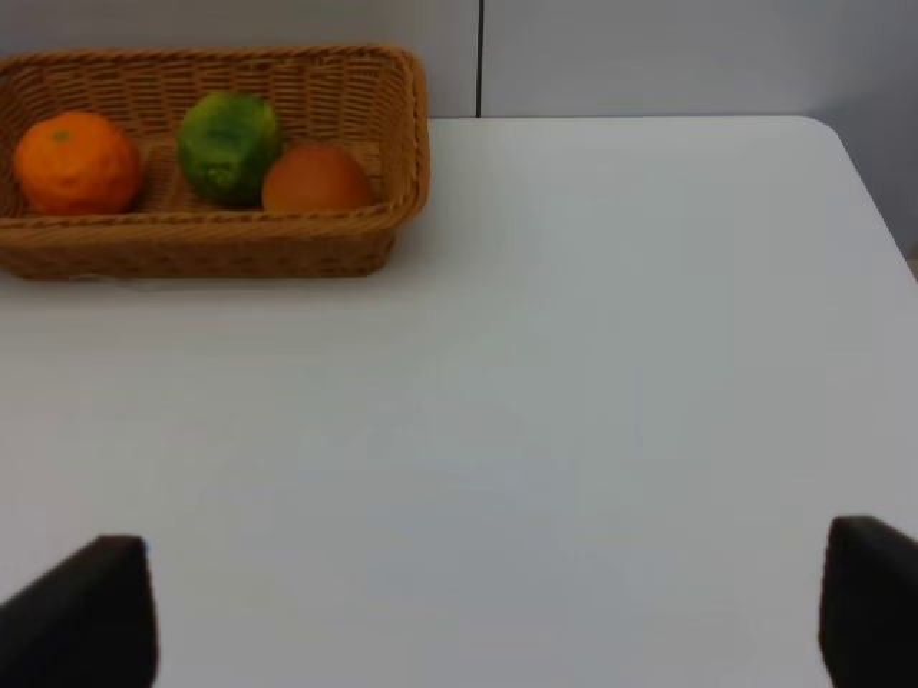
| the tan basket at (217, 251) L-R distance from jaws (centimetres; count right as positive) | -14.7 |
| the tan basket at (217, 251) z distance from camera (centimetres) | 52.1 |
